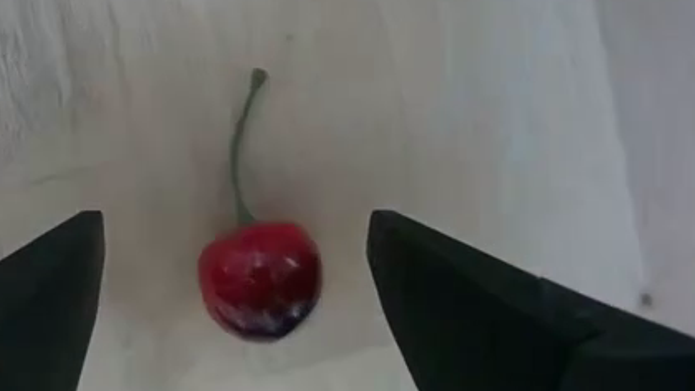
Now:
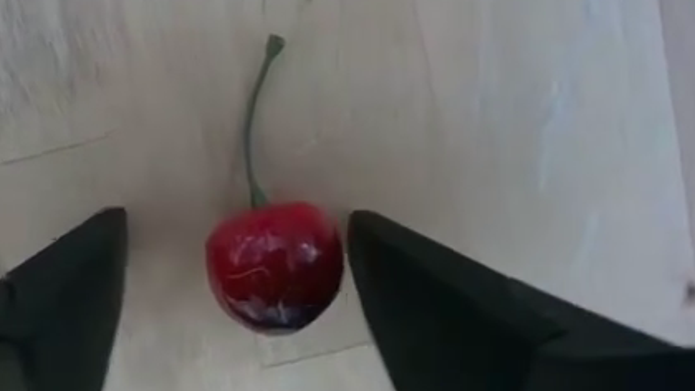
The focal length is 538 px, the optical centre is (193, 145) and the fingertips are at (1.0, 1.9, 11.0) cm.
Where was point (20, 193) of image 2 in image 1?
[25, 211]
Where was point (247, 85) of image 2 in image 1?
[234, 113]
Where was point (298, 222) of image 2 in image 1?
[282, 239]
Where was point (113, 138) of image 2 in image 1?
[111, 161]
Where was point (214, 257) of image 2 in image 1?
[206, 272]
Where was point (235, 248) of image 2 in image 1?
[226, 263]
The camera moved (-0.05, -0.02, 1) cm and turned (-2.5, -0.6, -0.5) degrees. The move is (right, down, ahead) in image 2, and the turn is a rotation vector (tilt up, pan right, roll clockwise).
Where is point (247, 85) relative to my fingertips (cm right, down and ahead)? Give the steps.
Match in image 1: (234, 113)
Lens distortion: small
Corrected for the turn = (234, 113) rotated by (2.5, 0.6, 0.5) degrees = (240, 90)
Disparity in x = 240 - 247 = -7 px, too small to triangulate
Depth by eye ~ 10.6 cm
Right of the camera = (x - centre x) * depth / focal length = (247 - 193) * 10.6 / 538 = 1.1 cm
Down from the camera = (y - centre y) * depth / focal length = (85 - 145) * 10.6 / 538 = -1.2 cm
From the fingertips = (right, down, depth) - fingertips = (1.1, -1.2, 10.6) - (1.0, 1.9, 11.0) = (0.1, -3.1, -0.4) cm
If I closed now, would that point be between the fingertips? no
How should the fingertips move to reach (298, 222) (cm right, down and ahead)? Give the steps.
Match in image 1: (282, 239)
Lens distortion: small
Corrected for the turn = (282, 239) rotated by (2.5, 0.6, 0.5) degrees = (286, 216)
Disparity in x = 286 - 298 = -12 px
Pixels from centre = 286 - 193 = 93 px
Depth = (focal length * move right - pixels from centre * move ahead) / disparity = (538 * (-0.05) - 93 * 1) / (-12) = (-26.9 - 93) / (-12) = -119.9 / (-12) = 10.0 cm
Right of the camera = (x - centre x) * depth / focal length = (298 - 193) * 10.0 / 538 = 2.0 cm
Down from the camera = (y - centre y) * depth / focal length = (222 - 145) * 10.0 / 538 = 1.4 cm
From the fingertips = (right, down, depth) - fingertips = (2.0, 1.4, 10.0) - (1.0, 1.9, 11.0) = (1.0, -0.5, -1.0) cm
If I closed now, would that point be between the fingertips? yes
